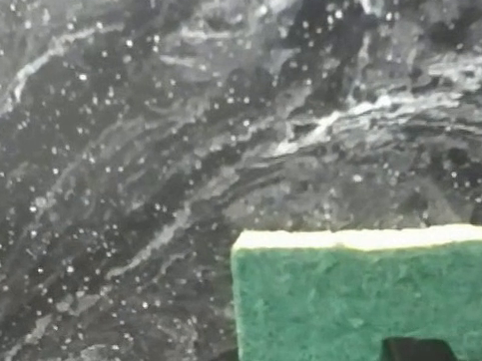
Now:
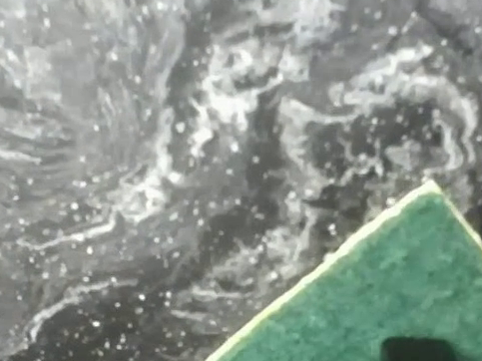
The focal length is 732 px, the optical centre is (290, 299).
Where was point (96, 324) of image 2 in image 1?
[83, 77]
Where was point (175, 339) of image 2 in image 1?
[165, 88]
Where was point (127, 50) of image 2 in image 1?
out of view
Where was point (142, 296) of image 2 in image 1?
[129, 41]
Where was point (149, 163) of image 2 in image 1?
out of view
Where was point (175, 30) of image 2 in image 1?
out of view
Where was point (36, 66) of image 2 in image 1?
out of view
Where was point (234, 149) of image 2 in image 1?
out of view
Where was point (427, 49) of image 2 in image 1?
out of view
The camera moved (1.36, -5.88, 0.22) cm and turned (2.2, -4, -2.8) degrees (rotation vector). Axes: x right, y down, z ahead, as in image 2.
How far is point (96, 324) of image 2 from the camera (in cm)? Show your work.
In image 1: (83, 77)
Lens distortion: small
Without the rotation = (83, 77) rotated by (-2.2, 4, 2.8) degrees = (149, 102)
Shift in y = 102 - 324 = -222 px
Pixels from centre = 102 - 299 = -197 px
Depth = (focal length * move down - pixels from centre * move ahead) / shift = (732 * (-5.88) - (-197) * 0.22) / (-222) = (-4304.16 - (-43.34)) / (-222) = -4260.82 / (-222) = 19.2 cm
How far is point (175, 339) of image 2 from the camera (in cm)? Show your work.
In image 1: (165, 88)
Lens distortion: small
Without the rotation = (165, 88) rotated by (-2.2, 4, 2.8) degrees = (228, 115)
Shift in y = 115 - 339 = -224 px
Pixels from centre = 115 - 299 = -184 px
Depth = (focal length * move down - pixels from centre * move ahead) / shift = (732 * (-5.88) - (-184) * 0.22) / (-224) = (-4304.16 - (-40.48)) / (-224) = -4263.68 / (-224) = 19.0 cm
